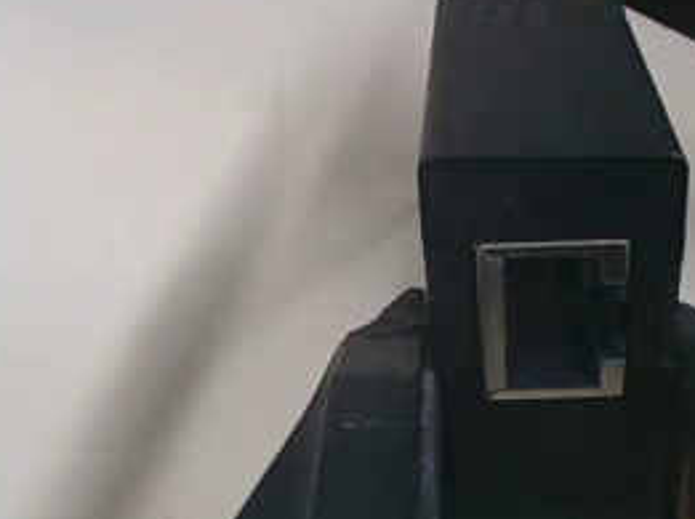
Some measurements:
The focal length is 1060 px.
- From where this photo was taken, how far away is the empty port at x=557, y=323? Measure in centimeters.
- 8.1 centimeters.
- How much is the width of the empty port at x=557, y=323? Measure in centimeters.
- 1.1 centimeters.
